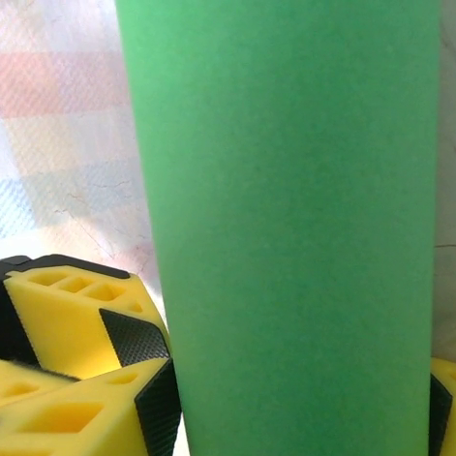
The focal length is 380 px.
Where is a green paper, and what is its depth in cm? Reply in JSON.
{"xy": [287, 113], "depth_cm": 5.2}
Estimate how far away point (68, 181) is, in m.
0.225
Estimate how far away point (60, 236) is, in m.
0.273
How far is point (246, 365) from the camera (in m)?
0.063
